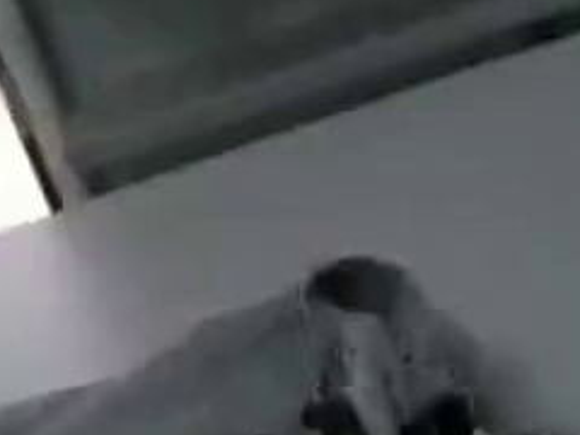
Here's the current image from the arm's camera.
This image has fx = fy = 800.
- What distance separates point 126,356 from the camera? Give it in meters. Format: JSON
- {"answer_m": 0.359}
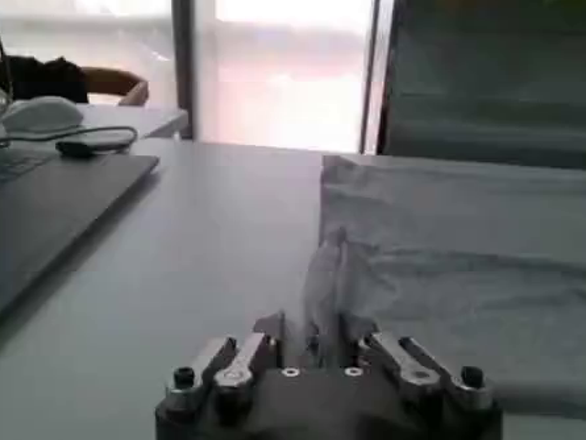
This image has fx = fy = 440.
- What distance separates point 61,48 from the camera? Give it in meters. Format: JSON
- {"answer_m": 1.707}
